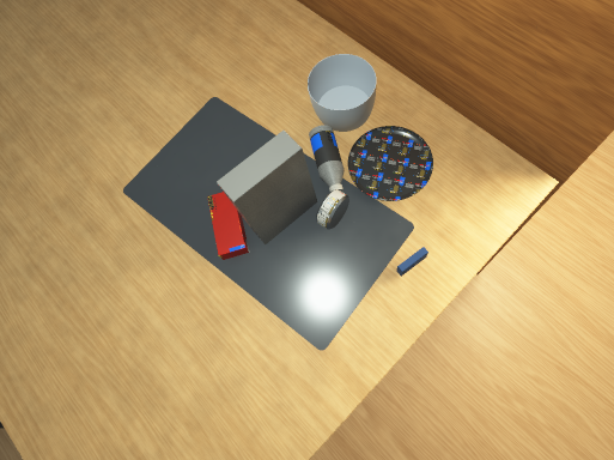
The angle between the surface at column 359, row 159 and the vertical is 88 deg.
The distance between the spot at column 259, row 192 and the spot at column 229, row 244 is 20.9 cm.
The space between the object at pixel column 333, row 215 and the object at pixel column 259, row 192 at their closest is 3.6 cm.
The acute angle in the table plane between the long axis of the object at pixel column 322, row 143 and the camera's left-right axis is 78 deg.
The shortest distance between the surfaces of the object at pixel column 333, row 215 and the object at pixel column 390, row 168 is 4.3 cm.
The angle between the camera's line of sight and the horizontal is 68 deg.
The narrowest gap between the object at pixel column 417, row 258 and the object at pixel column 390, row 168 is 12.3 cm.
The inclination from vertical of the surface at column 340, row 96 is 90 deg.
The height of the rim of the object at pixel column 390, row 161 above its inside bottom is 1.2 cm.
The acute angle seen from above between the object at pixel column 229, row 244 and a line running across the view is 75 deg.
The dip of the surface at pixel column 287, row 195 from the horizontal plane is 90 deg.
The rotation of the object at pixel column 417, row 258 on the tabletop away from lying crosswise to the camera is 35 deg.
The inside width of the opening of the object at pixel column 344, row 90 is 15.6 cm.
